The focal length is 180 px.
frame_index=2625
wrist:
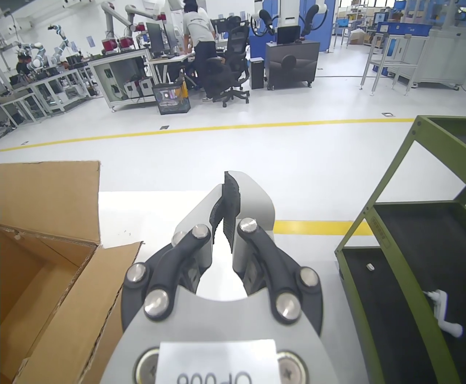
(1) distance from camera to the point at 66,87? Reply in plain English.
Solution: The camera is separated from the point at 66,87 by 12.8 feet.
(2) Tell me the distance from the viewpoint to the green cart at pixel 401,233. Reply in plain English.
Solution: Along the camera's viewing axis, the green cart at pixel 401,233 is 1.6 feet out.
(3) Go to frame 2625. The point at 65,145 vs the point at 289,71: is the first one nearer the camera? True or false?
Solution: true
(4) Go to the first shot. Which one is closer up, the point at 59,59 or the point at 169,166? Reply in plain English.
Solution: The nearer to the camera, of the point at 59,59 and the point at 169,166, is the point at 169,166.
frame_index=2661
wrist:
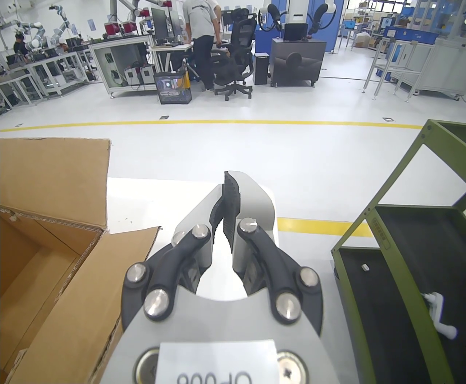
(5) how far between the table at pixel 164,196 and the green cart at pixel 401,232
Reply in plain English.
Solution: A straight line from the table at pixel 164,196 to the green cart at pixel 401,232 would be 2.5 feet long.
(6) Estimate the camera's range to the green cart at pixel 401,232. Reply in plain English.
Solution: The camera depth at the green cart at pixel 401,232 is 1.7 feet.
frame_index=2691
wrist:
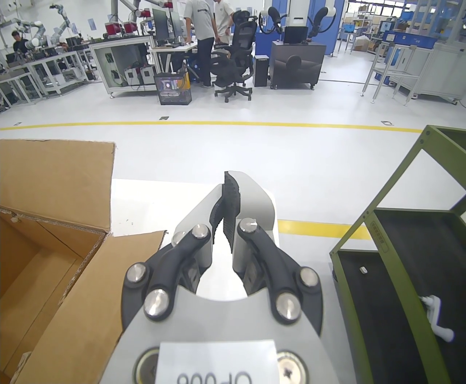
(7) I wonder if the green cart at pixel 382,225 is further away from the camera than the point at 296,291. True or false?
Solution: true
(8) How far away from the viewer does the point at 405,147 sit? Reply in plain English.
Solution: Seen from the camera, the point at 405,147 lies at a depth of 5.6 feet.
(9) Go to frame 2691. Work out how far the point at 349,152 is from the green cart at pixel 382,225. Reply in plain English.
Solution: The distance separating the point at 349,152 and the green cart at pixel 382,225 is roughly 4.6 feet.
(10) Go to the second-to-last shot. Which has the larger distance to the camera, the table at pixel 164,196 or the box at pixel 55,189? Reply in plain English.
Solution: Of the table at pixel 164,196 and the box at pixel 55,189, the more distant from the viewpoint is the table.
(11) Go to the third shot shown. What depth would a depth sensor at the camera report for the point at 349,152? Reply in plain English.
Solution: The camera depth at the point at 349,152 is 5.5 feet.
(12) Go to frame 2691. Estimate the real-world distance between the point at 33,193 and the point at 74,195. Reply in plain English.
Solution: The direct distance between the point at 33,193 and the point at 74,195 works out to 0.3 feet.
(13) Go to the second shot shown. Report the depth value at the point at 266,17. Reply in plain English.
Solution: The point at 266,17 has a depth from the camera of 9.7 feet.
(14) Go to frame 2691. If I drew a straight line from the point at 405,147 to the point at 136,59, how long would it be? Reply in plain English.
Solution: From the point at 405,147 to the point at 136,59 it is 13.9 feet.
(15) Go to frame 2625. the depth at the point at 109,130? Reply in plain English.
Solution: The camera depth at the point at 109,130 is 8.6 feet.
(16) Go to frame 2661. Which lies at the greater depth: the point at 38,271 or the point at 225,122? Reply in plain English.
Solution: Depth comparison of the point at 38,271 and the point at 225,122: the farther is the point at 225,122.
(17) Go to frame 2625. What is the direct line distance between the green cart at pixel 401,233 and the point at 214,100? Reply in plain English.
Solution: A string stretched from the green cart at pixel 401,233 to the point at 214,100 would measure 9.8 feet.
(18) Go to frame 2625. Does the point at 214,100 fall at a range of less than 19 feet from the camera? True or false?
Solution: true
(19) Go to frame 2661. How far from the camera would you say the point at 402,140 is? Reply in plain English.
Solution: In camera coordinates, the point at 402,140 has a depth of 5.6 feet.
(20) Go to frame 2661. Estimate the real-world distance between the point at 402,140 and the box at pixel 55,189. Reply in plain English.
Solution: The actual distance between the point at 402,140 and the box at pixel 55,189 is close to 8.8 feet.
